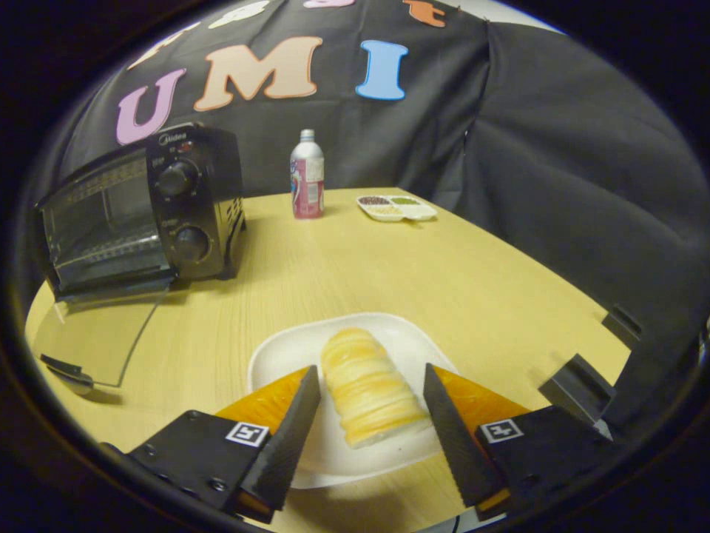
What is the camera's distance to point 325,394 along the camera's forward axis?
148 millimetres

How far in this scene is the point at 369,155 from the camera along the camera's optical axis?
2.227 ft

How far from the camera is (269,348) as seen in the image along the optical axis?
0.179m

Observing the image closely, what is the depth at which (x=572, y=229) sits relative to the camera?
470 millimetres

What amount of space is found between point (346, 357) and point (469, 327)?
0.438 ft

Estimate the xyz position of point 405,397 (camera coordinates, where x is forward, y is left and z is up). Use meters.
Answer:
(0.121, -0.028, -0.088)

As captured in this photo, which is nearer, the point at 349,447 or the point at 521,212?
the point at 349,447

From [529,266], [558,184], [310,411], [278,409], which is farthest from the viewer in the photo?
[558,184]

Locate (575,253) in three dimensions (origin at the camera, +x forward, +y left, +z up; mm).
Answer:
(477, -626, 53)

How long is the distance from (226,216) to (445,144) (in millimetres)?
784

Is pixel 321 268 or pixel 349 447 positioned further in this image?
pixel 321 268

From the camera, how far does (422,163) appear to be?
738 mm

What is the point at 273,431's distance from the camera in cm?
7.1

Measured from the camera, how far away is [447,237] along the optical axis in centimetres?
39.5

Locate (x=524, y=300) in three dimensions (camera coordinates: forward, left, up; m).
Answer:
(0.245, -0.210, -0.047)

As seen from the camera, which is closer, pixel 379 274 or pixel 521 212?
pixel 379 274

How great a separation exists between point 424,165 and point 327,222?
20.31 inches

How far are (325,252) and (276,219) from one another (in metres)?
0.190

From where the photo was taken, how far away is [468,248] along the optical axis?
357 millimetres

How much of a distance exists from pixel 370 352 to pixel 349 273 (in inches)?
5.90

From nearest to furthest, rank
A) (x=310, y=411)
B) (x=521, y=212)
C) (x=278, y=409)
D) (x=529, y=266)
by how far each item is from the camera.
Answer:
(x=278, y=409)
(x=310, y=411)
(x=529, y=266)
(x=521, y=212)

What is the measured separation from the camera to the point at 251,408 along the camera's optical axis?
0.087m

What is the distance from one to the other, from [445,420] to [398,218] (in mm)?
414
